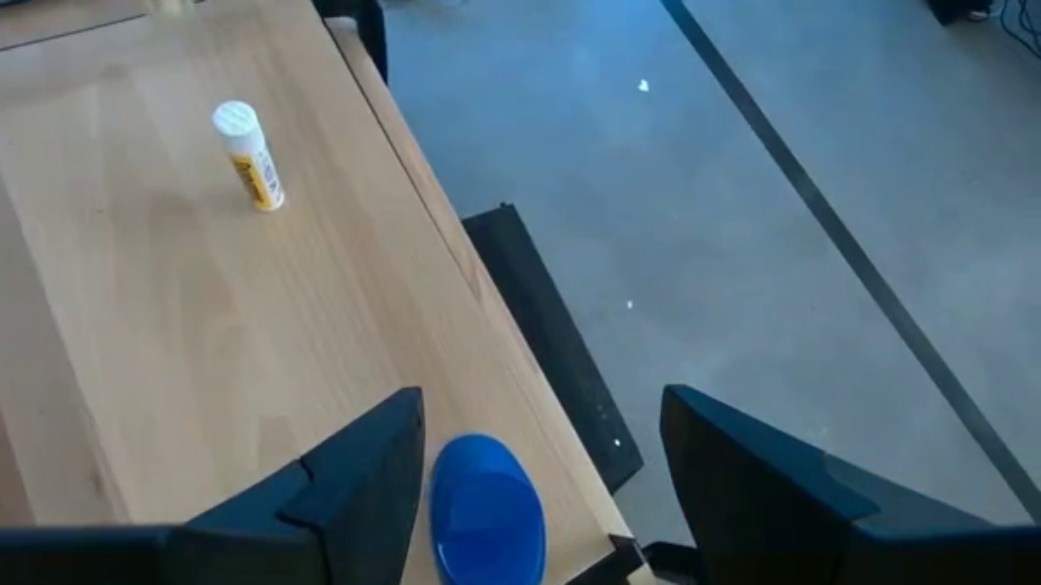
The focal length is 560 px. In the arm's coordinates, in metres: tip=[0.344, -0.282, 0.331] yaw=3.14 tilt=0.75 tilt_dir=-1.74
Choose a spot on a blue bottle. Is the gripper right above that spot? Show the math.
Blue bottle: at (488, 521)
Going straight down, the gripper lands at: (483, 464)
Gap right in the image ≈ 0.002 m
Gap up in the image ≈ -0.019 m
Image right, in the arm's axes = (cos(yaw), sin(yaw)) = (cos(3.14), sin(3.14)) = (-1.000, 0.002)
Image up, in the arm's axes = (-sin(yaw), cos(yaw)) = (-0.002, -1.000)
Move = gap right × image right + gap up × image up = 0.002 × (-1.000, 0.002) + (-0.019) × (-0.002, -1.000) = (-0.002, 0.019) m
Goal = tip + move = (0.344, -0.282) + (-0.002, 0.019) = (0.342, -0.263) m
Distance to move = √((-0.002)² + 0.019²) = 0.019 m
Lined up (within 0.02 m)? 0.019 < 0.02, so yes
